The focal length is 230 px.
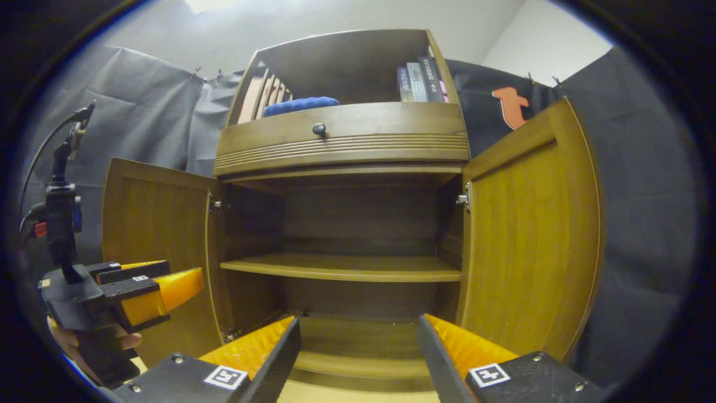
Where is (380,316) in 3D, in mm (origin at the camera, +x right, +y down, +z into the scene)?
(51, 288, 443)

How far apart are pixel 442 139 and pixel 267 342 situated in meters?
0.243

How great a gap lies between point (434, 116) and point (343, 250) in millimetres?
349

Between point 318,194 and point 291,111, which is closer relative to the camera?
point 291,111

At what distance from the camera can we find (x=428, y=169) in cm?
22.3

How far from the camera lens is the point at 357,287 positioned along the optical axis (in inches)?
17.76

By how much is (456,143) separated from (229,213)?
0.303m

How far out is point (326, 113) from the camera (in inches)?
9.30

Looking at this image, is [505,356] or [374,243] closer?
[505,356]

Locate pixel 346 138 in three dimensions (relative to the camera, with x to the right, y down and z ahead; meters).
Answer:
(-0.012, -0.075, 0.229)

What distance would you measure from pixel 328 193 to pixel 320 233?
98 millimetres

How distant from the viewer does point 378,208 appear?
46.5cm

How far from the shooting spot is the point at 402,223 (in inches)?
18.10

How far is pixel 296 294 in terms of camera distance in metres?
0.464

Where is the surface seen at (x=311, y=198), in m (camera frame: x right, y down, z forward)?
(-0.097, -0.009, 0.475)

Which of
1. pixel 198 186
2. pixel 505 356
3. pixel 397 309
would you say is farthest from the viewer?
pixel 397 309

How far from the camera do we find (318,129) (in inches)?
8.88

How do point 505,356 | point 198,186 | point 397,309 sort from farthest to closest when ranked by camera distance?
1. point 397,309
2. point 198,186
3. point 505,356

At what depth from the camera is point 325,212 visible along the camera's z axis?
47.3 cm

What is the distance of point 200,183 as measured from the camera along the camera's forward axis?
0.722 ft

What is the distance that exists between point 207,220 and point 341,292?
333 mm

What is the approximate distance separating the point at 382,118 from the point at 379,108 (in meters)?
0.016

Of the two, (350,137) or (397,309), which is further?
(397,309)
